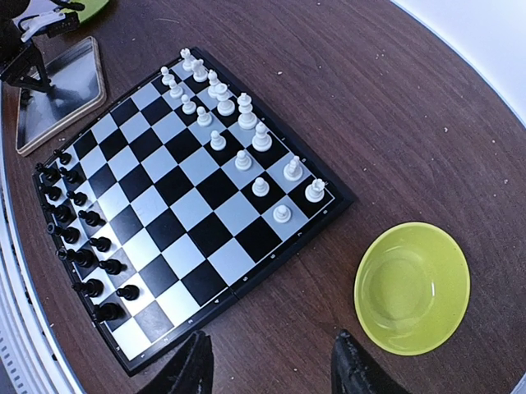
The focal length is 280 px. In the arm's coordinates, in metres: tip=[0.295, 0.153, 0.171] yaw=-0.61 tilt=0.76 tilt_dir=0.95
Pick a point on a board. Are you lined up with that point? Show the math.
Board: at (196, 240)
Going straight down, the gripper lands at: (271, 312)
Error right in the picture ≈ -0.068 m
Error up in the picture ≈ 0.068 m
Picture right, in the arm's axes = (cos(yaw), sin(yaw)) = (cos(-0.61), sin(-0.61)) = (0.820, -0.573)
Picture up, in the arm's axes = (-sin(yaw), cos(yaw)) = (0.573, 0.820)
Move = error right × picture right + error up × picture up = -0.068 × (0.820, -0.573) + 0.068 × (0.573, 0.820) = (-0.017, 0.095) m
New position = tip + move = (0.295, 0.153) + (-0.017, 0.095) = (0.278, 0.248) m
Length of the move = √((-0.017)² + 0.095²) = 0.097 m
Lined up (within 0.02 m)? 0.097 ≥ 0.02, so no
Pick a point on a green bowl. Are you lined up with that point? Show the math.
Green bowl: at (412, 285)
Going straight down, the gripper lands at: (271, 312)
Error right in the picture ≈ 0.136 m
Error up in the picture ≈ 0.016 m
Picture right, in the arm's axes = (cos(yaw), sin(yaw)) = (cos(-0.61), sin(-0.61)) = (0.820, -0.573)
Picture up, in the arm's axes = (-sin(yaw), cos(yaw)) = (0.573, 0.820)
Move = error right × picture right + error up × picture up = 0.136 × (0.820, -0.573) + 0.016 × (0.573, 0.820) = (0.121, -0.065) m
New position = tip + move = (0.295, 0.153) + (0.121, -0.065) = (0.416, 0.088) m
Length of the move = √(0.121² + (-0.065)²) = 0.137 m
Lined up (within 0.02 m)? 0.137 ≥ 0.02, so no
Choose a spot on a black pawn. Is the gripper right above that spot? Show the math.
Black pawn: at (128, 291)
Going straight down, the gripper lands at: (271, 312)
Error right in the picture ≈ -0.134 m
Error up in the picture ≈ 0.015 m
Picture right, in the arm's axes = (cos(yaw), sin(yaw)) = (cos(-0.61), sin(-0.61)) = (0.820, -0.573)
Picture up, in the arm's axes = (-sin(yaw), cos(yaw)) = (0.573, 0.820)
Move = error right × picture right + error up × picture up = -0.134 × (0.820, -0.573) + 0.015 × (0.573, 0.820) = (-0.101, 0.089) m
New position = tip + move = (0.295, 0.153) + (-0.101, 0.089) = (0.194, 0.242) m
Length of the move = √((-0.101)² + 0.089²) = 0.135 m
Lined up (within 0.02 m)? 0.135 ≥ 0.02, so no
